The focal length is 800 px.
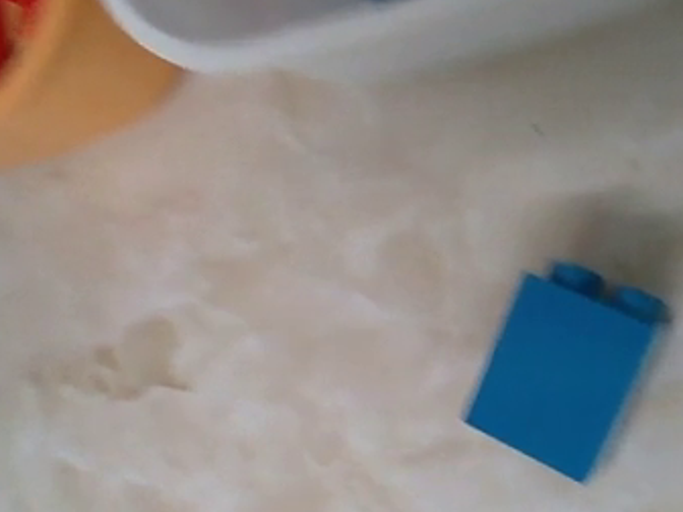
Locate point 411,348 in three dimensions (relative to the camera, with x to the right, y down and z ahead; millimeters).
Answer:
(20, 27, 227)

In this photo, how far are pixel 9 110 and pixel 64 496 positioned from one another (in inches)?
5.77

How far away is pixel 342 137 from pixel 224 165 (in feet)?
0.145

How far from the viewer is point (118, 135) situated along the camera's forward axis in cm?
28.8

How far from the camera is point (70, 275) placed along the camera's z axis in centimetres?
29.7

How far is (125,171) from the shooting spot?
0.286 m

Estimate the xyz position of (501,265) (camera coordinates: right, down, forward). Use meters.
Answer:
(0.043, 0.003, 0.215)

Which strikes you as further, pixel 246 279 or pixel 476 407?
pixel 246 279

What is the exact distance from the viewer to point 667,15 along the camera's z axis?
0.649 ft

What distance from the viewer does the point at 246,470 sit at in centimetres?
25.3

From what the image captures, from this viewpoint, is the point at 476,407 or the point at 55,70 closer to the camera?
the point at 476,407

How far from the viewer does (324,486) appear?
0.782 feet

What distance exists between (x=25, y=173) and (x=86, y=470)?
114mm

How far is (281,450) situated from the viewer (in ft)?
0.811

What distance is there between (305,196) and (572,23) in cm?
9.2

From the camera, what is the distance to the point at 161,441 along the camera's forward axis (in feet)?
0.891

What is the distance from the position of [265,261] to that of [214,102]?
56 mm

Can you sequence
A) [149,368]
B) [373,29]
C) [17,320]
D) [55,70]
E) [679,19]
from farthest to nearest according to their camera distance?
1. [17,320]
2. [149,368]
3. [55,70]
4. [679,19]
5. [373,29]

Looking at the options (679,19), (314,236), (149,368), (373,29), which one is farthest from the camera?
(149,368)

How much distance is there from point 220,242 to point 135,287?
4.0 centimetres

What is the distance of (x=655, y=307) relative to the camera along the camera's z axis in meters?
0.174

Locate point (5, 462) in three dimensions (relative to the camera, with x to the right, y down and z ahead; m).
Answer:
(-0.131, 0.080, 0.310)

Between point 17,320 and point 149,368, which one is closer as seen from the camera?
point 149,368
